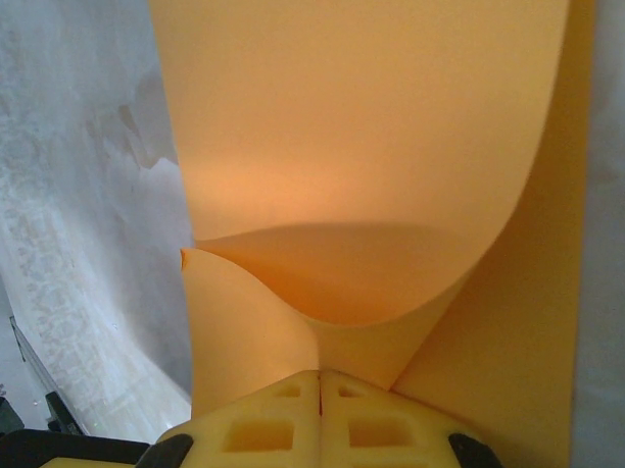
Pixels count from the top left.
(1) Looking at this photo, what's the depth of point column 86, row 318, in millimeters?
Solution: 251 millimeters
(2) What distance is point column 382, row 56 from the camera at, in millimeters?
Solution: 62 millimeters
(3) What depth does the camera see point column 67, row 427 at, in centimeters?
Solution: 41.3 centimeters
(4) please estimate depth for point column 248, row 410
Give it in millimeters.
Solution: 71 millimeters
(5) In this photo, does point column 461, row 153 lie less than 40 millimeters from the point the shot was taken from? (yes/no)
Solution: no
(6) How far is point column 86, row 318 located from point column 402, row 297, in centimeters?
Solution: 24.3 centimeters
